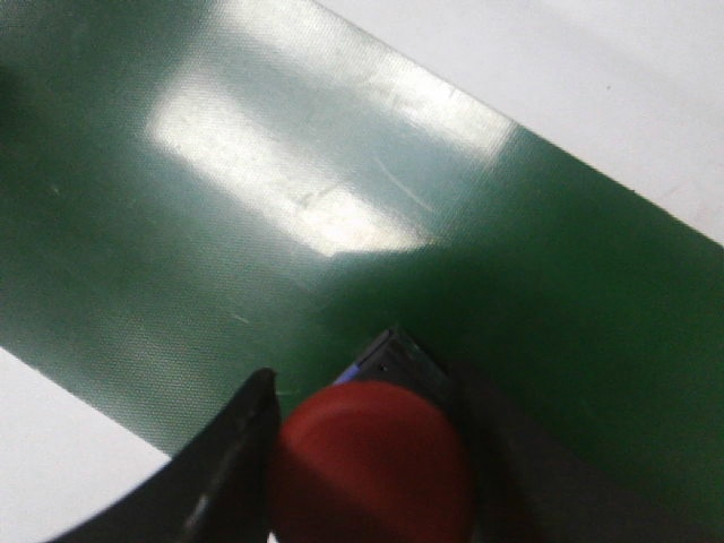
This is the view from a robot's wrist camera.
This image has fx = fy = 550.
depth of the red cap at [373, 458]: 9.1 centimeters.
range the spot at pixel [576, 257] to the red cap at [373, 458]: 10.9 centimeters.
the spot at pixel [604, 432] z distance from camera: 17.3 centimeters.
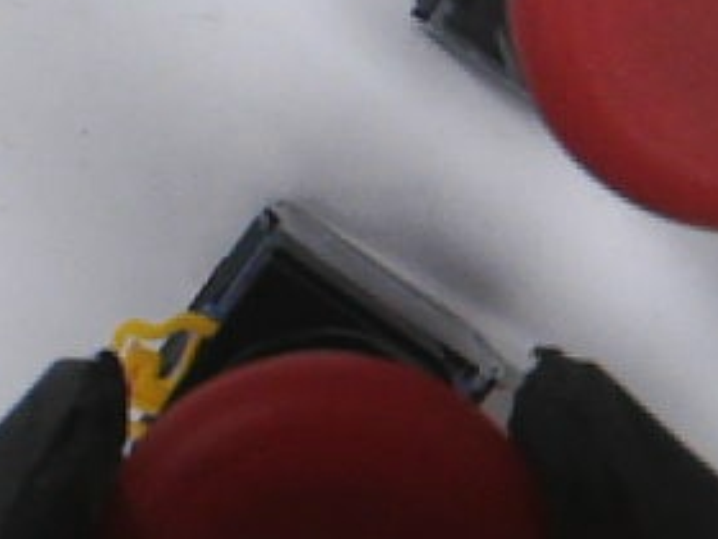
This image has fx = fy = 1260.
depth of the spot at pixel [329, 427]: 10.1 centimeters.
range the spot at pixel [329, 427] to the spot at pixel [557, 512]: 1.9 centimeters.
the spot at pixel [485, 186] z distance from camera: 17.4 centimeters.
